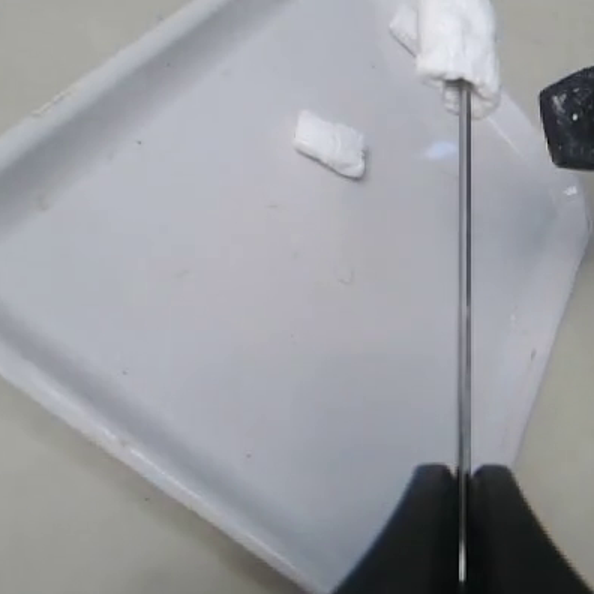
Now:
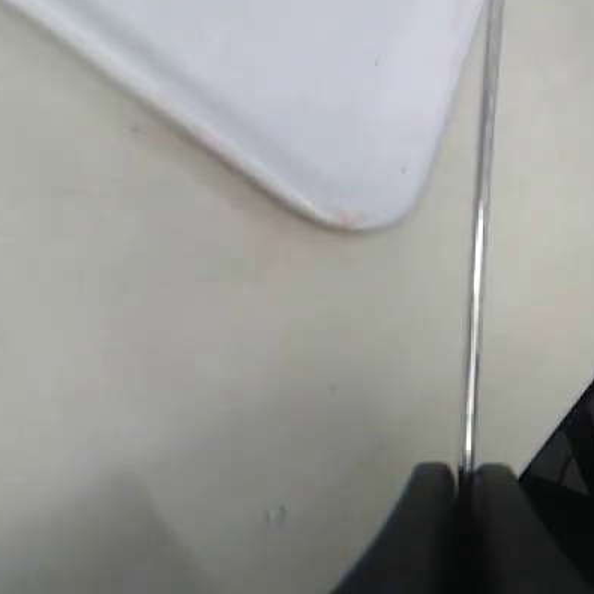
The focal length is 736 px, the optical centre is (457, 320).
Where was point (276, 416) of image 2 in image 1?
out of view
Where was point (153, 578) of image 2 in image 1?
out of view
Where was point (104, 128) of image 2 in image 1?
[234, 579]
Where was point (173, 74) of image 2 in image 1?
[287, 528]
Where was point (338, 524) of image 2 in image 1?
out of view
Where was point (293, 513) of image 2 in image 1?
out of view
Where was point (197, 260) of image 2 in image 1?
out of view
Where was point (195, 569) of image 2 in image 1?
out of view
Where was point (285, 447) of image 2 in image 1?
out of view
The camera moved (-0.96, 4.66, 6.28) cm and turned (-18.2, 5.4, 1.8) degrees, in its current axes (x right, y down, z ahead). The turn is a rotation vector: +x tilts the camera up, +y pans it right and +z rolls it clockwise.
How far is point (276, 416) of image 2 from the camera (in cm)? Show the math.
Match in image 1: out of view, so can't triangulate
Depth ≈ 17.2 cm
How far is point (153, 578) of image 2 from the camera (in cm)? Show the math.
Match in image 1: out of view, so can't triangulate
Depth ≈ 14.7 cm
